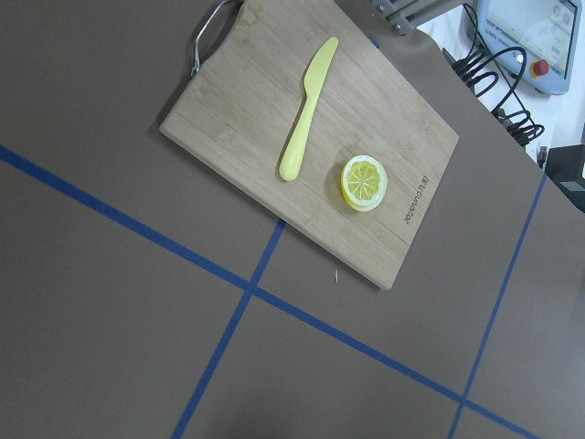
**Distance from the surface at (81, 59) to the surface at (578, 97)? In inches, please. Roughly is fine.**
about 40 in

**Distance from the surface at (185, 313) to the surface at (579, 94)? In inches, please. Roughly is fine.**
about 39 in

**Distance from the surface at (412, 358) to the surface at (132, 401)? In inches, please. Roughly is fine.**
about 14 in

